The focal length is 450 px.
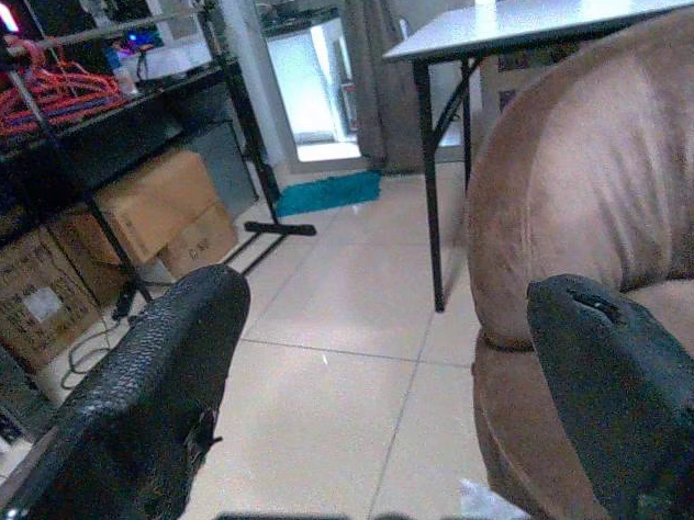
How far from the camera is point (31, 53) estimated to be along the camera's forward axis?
1.075m

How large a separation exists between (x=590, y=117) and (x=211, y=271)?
0.669 meters

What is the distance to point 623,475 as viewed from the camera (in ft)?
0.229

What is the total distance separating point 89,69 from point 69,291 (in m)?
0.756

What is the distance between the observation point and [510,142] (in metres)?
0.610

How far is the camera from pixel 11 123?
1.137 meters

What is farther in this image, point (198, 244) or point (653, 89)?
point (198, 244)

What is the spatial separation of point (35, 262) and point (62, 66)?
661 mm

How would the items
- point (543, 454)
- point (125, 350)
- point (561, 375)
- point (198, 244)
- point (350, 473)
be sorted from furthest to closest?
point (198, 244)
point (350, 473)
point (543, 454)
point (561, 375)
point (125, 350)

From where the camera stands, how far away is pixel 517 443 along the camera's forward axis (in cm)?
53.9

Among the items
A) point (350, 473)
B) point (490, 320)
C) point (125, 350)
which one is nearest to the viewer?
point (125, 350)

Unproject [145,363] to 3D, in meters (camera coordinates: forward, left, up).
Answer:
(0.064, 0.029, -0.015)

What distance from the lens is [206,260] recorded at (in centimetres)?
176.3

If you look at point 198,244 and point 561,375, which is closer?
point 561,375

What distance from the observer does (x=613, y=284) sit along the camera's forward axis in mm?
666

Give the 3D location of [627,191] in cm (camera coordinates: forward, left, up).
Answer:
(63.5, -40.6, 9.9)

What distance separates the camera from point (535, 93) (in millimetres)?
654

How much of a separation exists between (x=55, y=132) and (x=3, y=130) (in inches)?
4.27

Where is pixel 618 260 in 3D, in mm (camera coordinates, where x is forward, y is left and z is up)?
(657, -406, -1)

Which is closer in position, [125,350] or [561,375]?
[125,350]

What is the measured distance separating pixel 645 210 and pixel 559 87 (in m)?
0.221

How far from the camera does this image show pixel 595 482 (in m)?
0.080

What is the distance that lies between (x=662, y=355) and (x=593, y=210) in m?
0.625
